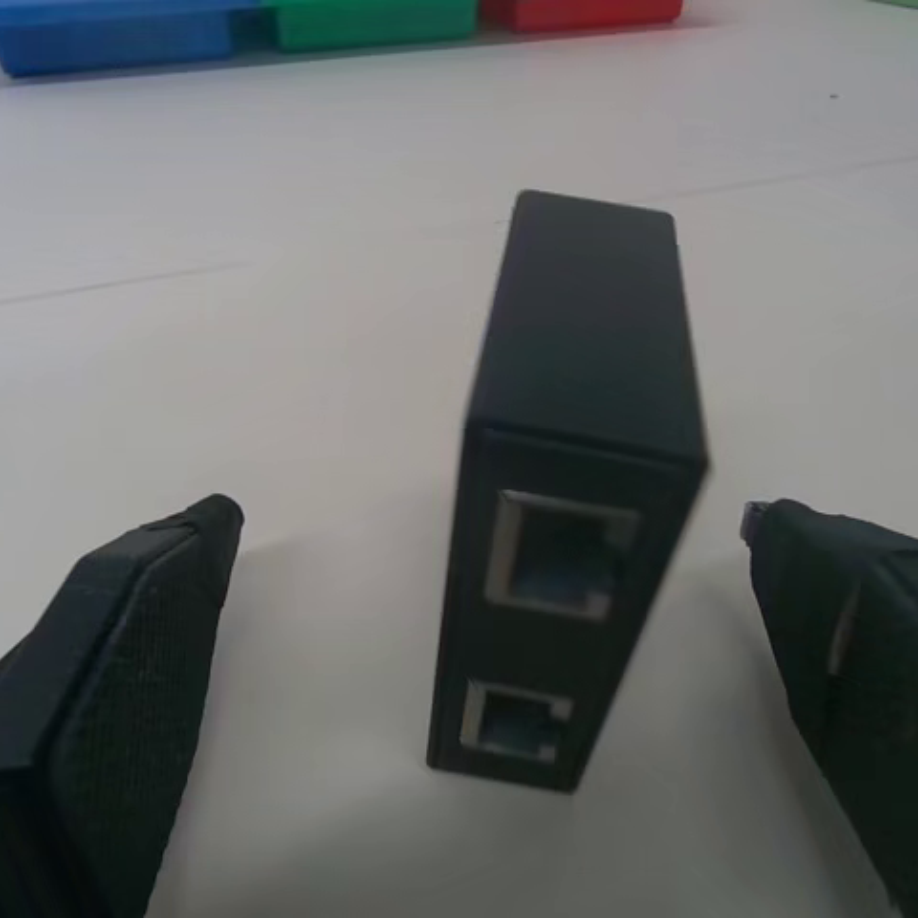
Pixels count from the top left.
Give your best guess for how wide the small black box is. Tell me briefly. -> Looks like 0.020 m.
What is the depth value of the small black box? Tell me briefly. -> Depth: 0.065 m.
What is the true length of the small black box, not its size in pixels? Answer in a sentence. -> It measures roughly 0.075 m.
